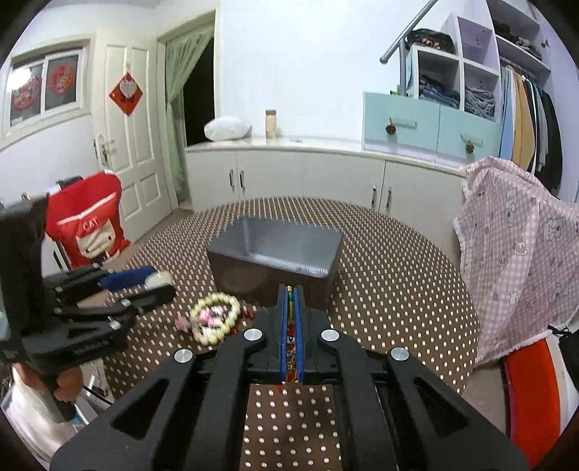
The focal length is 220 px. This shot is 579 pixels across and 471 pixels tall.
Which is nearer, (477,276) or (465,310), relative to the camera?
(465,310)

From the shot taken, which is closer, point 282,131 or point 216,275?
point 216,275

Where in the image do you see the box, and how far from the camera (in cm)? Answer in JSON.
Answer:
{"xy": [275, 253], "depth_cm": 23.1}

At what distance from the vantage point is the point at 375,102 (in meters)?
0.830

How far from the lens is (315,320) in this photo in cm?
9.0

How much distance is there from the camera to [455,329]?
194mm

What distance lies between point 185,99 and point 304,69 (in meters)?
1.533

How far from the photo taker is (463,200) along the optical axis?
78.6 centimetres

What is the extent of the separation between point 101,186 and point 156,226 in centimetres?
132.8

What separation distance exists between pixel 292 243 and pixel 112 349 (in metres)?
0.203

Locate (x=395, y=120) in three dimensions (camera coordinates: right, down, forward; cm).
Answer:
(48.4, -52.7, 83.6)

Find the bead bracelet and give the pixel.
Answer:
[215,319]

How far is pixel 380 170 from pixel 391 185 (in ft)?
0.268

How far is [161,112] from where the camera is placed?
1.740m

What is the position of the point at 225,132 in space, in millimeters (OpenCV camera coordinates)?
(-420, -689, 1336)

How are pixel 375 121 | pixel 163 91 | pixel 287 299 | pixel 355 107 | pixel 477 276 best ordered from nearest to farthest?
1. pixel 287 299
2. pixel 477 276
3. pixel 375 121
4. pixel 355 107
5. pixel 163 91

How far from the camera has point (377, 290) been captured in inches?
10.59

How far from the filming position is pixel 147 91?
57.41 inches

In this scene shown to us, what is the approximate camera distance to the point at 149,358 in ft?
0.577
